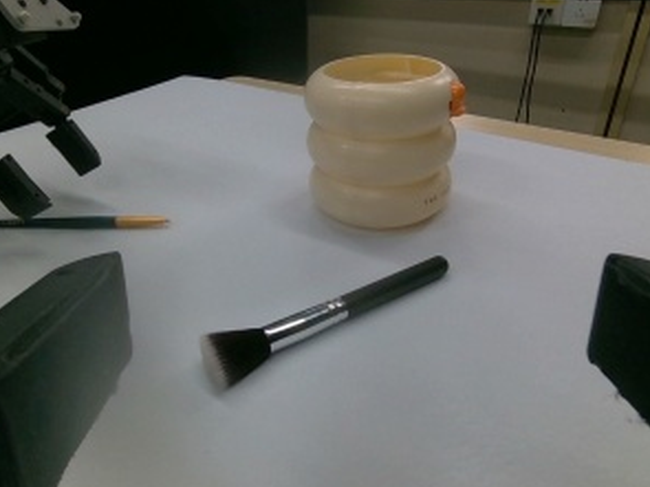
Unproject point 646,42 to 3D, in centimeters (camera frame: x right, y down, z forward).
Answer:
(85.1, -53.1, 126.8)

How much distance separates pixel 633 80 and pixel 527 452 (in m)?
1.47

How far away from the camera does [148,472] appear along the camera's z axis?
0.614ft

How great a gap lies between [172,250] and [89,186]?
147 millimetres

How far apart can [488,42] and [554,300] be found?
140.4cm

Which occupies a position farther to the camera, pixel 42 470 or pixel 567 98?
pixel 567 98

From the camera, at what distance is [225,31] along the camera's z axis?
3.804 ft

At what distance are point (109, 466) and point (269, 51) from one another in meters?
1.30

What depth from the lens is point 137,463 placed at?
0.19m

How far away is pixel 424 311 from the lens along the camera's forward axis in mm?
261

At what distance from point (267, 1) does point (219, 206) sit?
1.08 meters

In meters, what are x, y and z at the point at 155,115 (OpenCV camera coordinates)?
(-0.203, -0.153, 0.563)

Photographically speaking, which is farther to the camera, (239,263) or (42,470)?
(239,263)

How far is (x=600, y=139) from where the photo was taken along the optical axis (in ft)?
1.61

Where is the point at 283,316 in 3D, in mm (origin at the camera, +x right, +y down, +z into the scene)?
(-23, 40, 261)

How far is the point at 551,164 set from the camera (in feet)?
1.34

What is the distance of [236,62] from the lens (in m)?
1.23

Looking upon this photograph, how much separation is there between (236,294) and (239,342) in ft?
0.19

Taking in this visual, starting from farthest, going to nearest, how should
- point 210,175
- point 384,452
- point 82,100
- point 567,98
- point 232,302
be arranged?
1. point 567,98
2. point 82,100
3. point 210,175
4. point 232,302
5. point 384,452

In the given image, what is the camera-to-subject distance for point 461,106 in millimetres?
299

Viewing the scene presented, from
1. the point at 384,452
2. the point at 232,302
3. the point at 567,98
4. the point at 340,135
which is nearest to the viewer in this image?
the point at 384,452

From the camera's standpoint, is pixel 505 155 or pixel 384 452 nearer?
pixel 384 452

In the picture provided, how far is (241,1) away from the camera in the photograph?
1.17 metres
